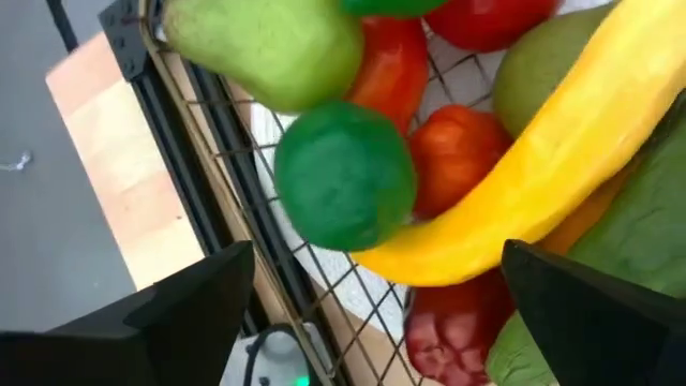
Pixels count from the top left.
1. Shift the hand to face the pear at (x=284, y=44): how much over and up or down? In cm, please.
3.5 centimetres left, 6.5 centimetres up
2. How far should I advance the hand so its fingertips are level with the cucumber? In cm, please.
roughly 0.8 centimetres
3. Would the gripper still be short of the pear at (x=284, y=44) after advancing 3 centimetres in the direction it points? Return a boolean.
true
